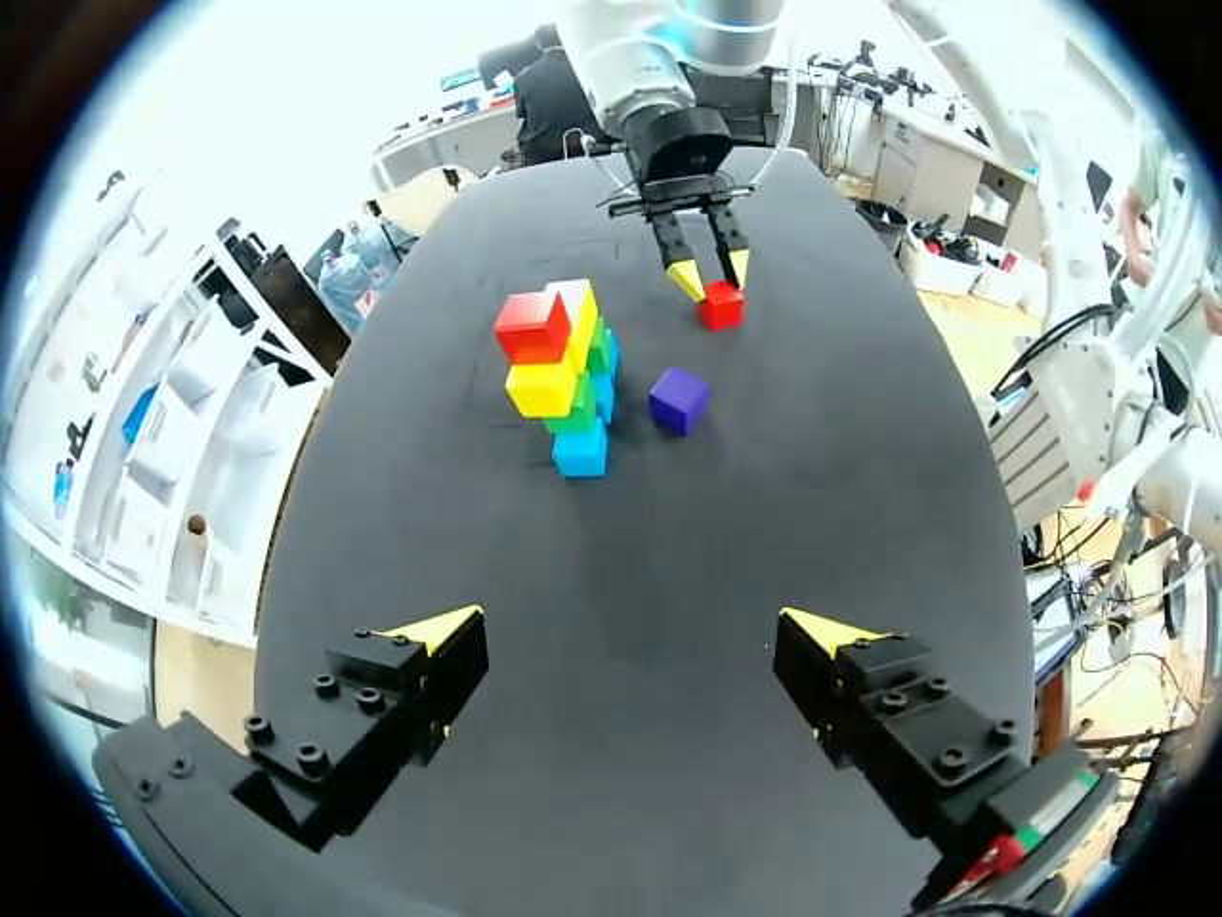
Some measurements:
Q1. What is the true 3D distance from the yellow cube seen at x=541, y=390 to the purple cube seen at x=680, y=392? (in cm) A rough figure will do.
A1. 10 centimetres

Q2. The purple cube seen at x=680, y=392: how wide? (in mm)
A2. 36 millimetres

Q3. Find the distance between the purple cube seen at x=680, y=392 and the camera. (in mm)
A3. 269 millimetres

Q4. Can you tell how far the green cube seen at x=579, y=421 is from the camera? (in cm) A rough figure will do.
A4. 25 centimetres

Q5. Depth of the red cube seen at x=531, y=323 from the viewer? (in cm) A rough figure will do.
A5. 19 centimetres

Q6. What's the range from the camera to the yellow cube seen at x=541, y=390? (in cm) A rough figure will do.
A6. 21 centimetres

